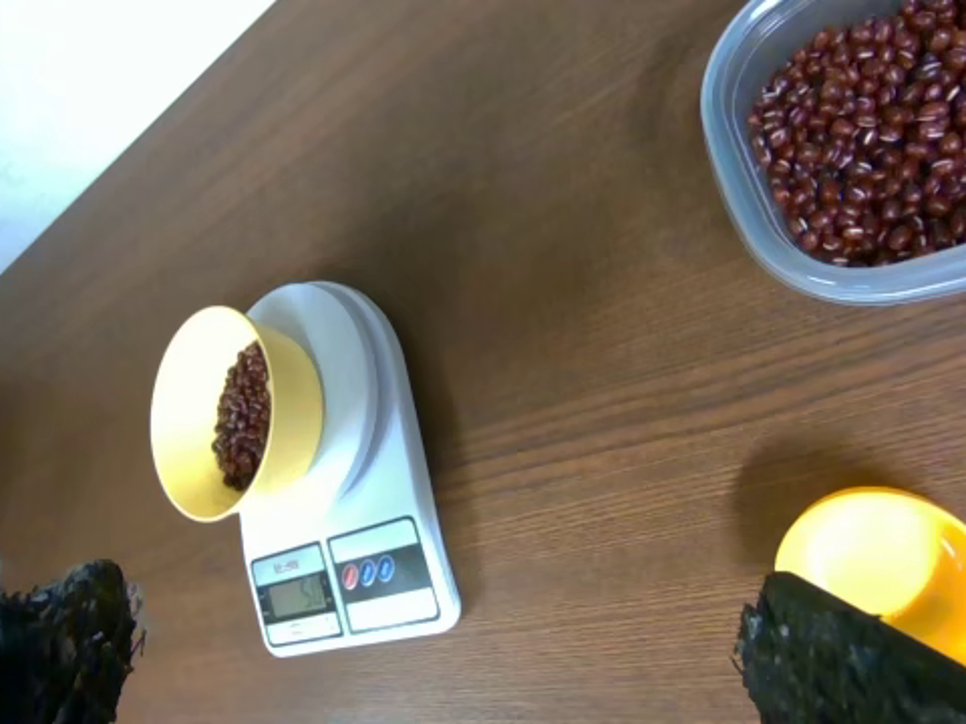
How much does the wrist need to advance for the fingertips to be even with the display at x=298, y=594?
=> 22.9 cm
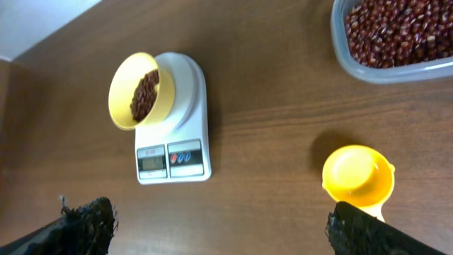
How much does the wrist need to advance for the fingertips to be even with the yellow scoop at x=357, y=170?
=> 13.6 cm
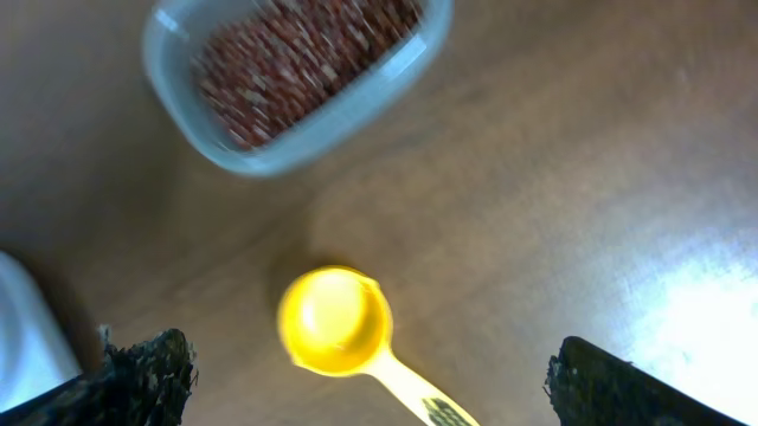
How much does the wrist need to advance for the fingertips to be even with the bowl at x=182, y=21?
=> 16.9 cm
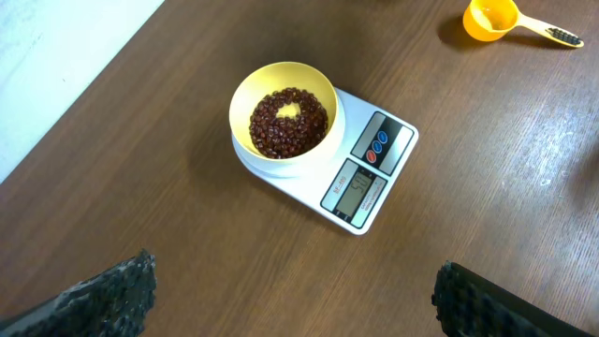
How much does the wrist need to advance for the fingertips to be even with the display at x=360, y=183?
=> 24.6 cm
